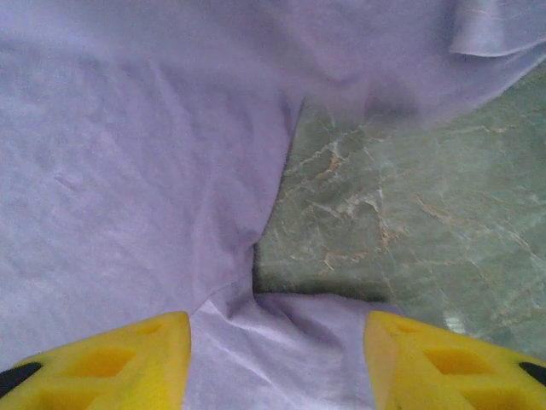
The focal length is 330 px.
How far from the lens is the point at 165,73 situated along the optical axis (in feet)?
0.57

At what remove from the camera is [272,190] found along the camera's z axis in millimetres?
175

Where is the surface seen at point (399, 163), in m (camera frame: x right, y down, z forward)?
(0.060, -0.019, 0.162)

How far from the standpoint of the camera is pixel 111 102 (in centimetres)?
18.1

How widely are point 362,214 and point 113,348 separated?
129 mm

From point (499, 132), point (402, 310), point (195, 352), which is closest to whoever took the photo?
point (499, 132)

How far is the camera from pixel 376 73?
157 mm

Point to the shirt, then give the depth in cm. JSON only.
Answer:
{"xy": [145, 188], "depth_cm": 18.6}

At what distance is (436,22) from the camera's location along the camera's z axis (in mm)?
149

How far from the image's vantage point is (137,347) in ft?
0.23

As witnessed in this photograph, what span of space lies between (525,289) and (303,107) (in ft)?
0.47

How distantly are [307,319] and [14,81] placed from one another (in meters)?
0.21

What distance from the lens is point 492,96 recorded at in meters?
0.15

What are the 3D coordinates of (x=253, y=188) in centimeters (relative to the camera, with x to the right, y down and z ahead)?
(-1.2, -0.7, 17.6)

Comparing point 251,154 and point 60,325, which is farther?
point 60,325

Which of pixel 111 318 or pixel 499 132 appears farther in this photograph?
pixel 111 318

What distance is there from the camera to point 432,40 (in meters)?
0.15

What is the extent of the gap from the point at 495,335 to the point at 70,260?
24.3cm
